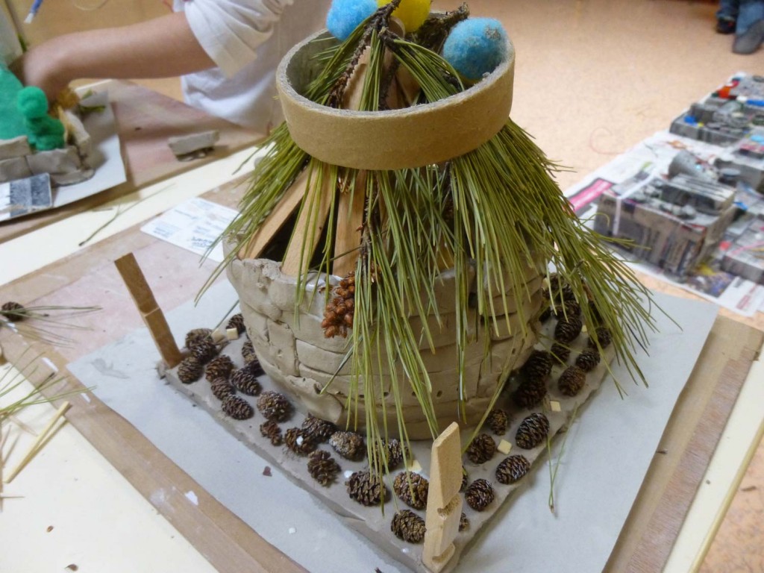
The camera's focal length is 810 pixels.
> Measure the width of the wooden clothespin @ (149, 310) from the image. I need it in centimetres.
roughly 1.1 cm
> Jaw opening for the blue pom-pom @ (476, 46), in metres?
roughly 0.033 m
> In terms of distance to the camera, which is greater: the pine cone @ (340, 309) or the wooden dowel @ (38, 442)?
the wooden dowel
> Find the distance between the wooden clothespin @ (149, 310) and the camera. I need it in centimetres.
roughly 52.2 cm
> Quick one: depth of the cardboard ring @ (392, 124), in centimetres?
roughly 38.5 cm
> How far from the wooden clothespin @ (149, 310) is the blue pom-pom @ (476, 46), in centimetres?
roughly 26.4 cm
